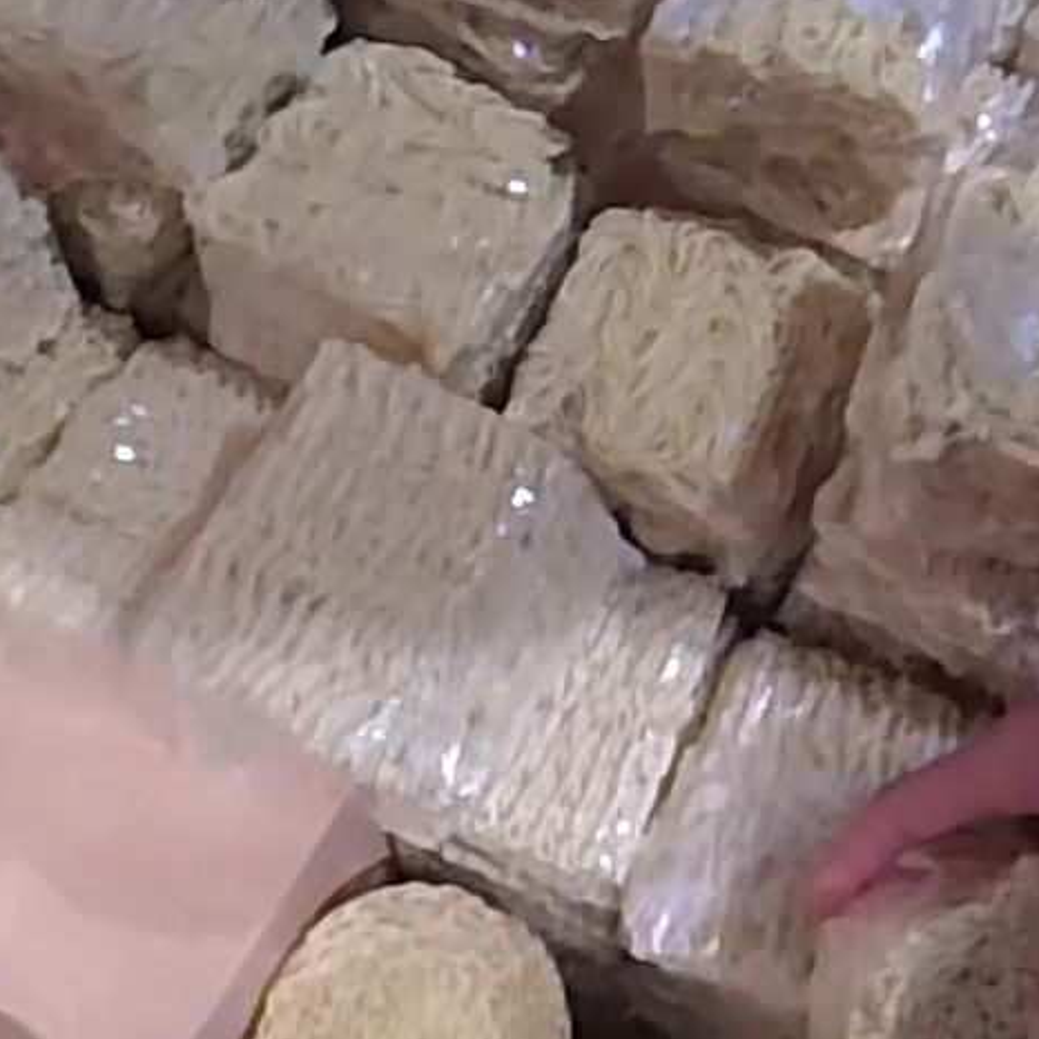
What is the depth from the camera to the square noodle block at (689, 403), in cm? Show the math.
Edges: (806, 248), (655, 557)
Actual size across the line of sight ≈ 13.5 cm
Size in the image = √((806 - 655)² + (557 - 248)²) = 344 px
Focal length ≈ 1550 px
Depth = focal length · actual size / size in the image = 1550 · 13.5 / 344 = 60.8 cm
